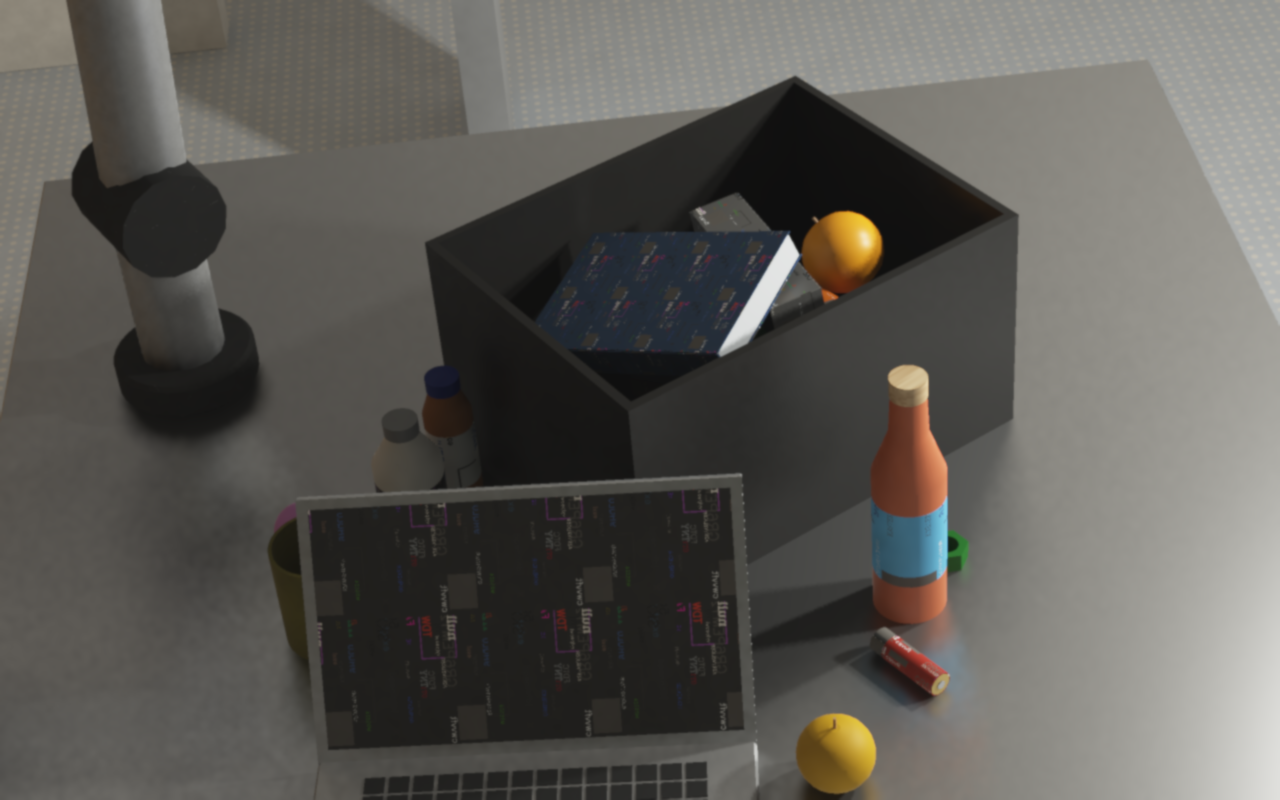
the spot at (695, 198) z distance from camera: 2.2 m.
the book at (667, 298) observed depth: 2.0 m.
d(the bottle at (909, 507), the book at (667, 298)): 0.3 m.
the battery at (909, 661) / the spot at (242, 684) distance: 0.5 m.
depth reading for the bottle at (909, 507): 1.9 m.
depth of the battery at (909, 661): 1.9 m.
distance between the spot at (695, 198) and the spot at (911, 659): 0.5 m.
